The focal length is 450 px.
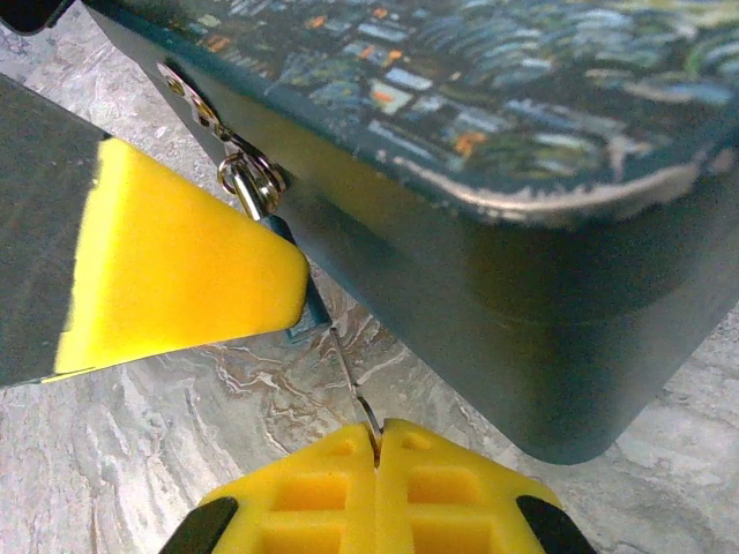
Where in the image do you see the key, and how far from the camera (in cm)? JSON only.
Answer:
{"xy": [366, 406], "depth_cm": 13.4}

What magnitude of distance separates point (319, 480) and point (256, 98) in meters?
0.060

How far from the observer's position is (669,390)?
4.10 inches

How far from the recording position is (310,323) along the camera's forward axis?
3.84 inches

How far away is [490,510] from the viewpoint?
0.060m

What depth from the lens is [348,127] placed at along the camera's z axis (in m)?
0.053

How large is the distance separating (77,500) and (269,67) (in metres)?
0.188

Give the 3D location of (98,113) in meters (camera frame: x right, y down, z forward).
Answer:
(-0.215, -0.128, 0.352)

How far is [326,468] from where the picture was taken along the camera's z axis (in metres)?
0.073

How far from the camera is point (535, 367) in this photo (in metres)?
0.061

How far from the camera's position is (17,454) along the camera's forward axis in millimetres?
203

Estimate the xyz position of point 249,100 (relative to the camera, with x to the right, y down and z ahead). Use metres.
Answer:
(-0.019, -0.028, 0.070)

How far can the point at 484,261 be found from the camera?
45 millimetres

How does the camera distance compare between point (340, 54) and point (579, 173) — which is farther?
point (340, 54)

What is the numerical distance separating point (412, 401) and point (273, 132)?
0.088 m

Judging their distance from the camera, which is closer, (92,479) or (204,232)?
(204,232)

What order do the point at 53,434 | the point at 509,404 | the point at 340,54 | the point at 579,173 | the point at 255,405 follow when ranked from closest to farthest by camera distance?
the point at 579,173, the point at 340,54, the point at 509,404, the point at 255,405, the point at 53,434

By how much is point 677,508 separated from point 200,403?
0.485 feet
